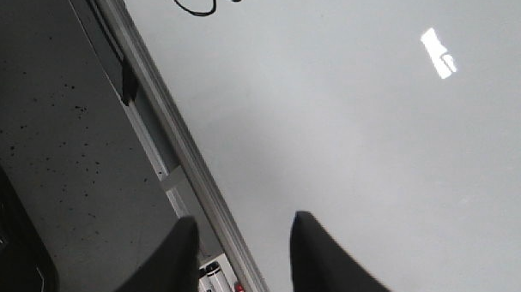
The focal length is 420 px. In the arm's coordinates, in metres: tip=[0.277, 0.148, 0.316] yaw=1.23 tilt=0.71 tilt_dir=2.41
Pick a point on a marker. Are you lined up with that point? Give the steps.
Marker: pixel (218, 281)
Spot straight below the gripper: (121, 260)
Offset right in the image ≈ 0.078 m
Offset up in the image ≈ -0.026 m
Image right, in the arm's axes = (cos(yaw), sin(yaw)) = (cos(1.23), sin(1.23)) = (0.334, 0.942)
Image up, in the arm's axes = (-sin(yaw), cos(yaw)) = (-0.942, 0.334)
Move = offset right × image right + offset up × image up = 0.078 × (0.334, 0.942) + (-0.026) × (-0.942, 0.334) = (0.051, 0.065) m
Goal = tip + move = (0.277, 0.148) + (0.051, 0.065) = (0.328, 0.213) m
Distance to move = √(0.051² + 0.065²) = 0.083 m
Lined up (within 0.02 m)? 0.083 ≥ 0.02, so no
